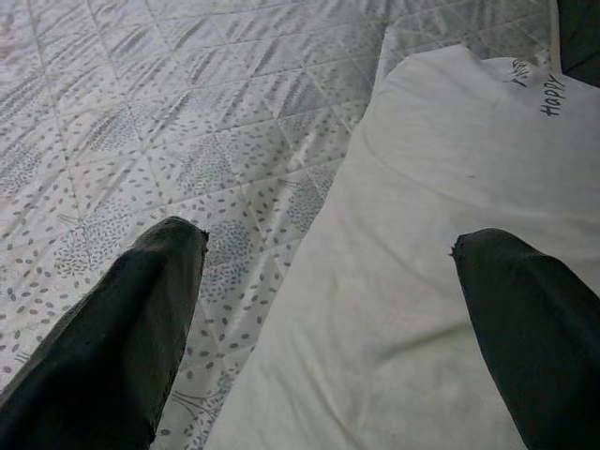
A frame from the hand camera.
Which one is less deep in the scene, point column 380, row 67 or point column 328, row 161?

Point column 328, row 161.

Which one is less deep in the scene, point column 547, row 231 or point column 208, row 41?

Point column 547, row 231.

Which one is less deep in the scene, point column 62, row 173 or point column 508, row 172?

Point column 508, row 172.

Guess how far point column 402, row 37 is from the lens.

708 mm.

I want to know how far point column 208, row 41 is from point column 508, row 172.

541 mm.

